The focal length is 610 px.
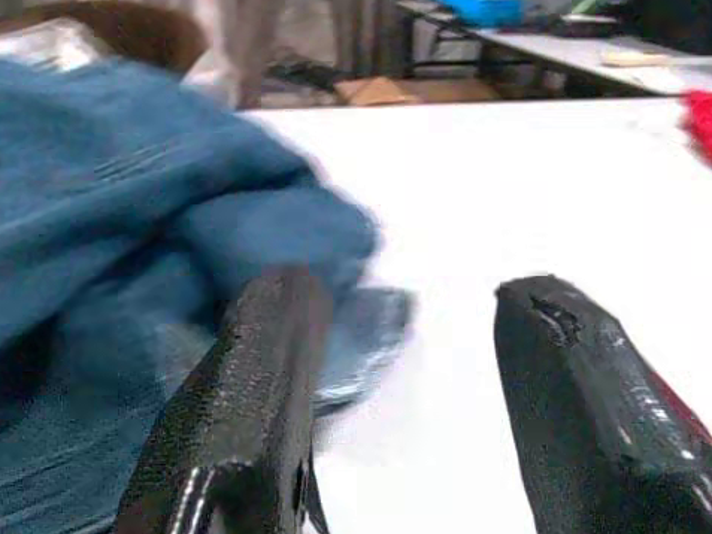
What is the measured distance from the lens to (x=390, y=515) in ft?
0.779

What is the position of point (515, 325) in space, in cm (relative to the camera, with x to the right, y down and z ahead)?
(2.3, 0.8, 8.7)

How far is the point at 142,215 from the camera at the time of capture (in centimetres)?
25.2

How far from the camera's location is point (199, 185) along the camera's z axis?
282 mm

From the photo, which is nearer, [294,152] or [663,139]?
[294,152]

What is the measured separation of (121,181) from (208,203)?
0.143 feet

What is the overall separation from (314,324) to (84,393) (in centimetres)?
15.7

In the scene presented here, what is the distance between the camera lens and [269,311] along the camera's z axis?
79 millimetres

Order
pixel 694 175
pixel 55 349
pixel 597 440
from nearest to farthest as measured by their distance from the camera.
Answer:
pixel 597 440 → pixel 55 349 → pixel 694 175

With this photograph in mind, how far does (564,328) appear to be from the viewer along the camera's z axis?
0.076 m

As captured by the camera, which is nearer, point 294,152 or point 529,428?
point 529,428

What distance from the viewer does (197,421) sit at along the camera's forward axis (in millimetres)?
64

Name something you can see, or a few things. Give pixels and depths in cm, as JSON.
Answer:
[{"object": "jeans", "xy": [45, 269], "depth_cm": 21.1}]

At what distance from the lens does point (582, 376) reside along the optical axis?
0.069 metres

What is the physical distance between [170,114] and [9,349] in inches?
7.02

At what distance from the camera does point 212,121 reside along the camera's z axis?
343 mm

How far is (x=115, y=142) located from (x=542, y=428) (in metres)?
0.280

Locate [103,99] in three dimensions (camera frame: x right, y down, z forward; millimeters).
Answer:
(-137, -91, 332)
